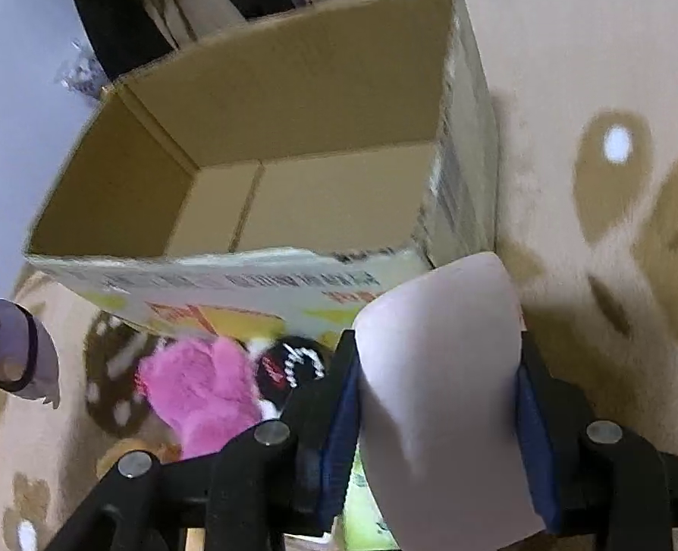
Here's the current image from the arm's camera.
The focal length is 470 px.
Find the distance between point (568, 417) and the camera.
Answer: 76mm
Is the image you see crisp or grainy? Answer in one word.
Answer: Grainy
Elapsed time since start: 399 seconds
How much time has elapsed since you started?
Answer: 399 seconds
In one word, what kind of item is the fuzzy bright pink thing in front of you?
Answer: Plush
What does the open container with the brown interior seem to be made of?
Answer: It seems to be made of cardboard.
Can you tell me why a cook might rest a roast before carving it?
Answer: Resting lets the juices settle so the meat stays moist when it is cut.
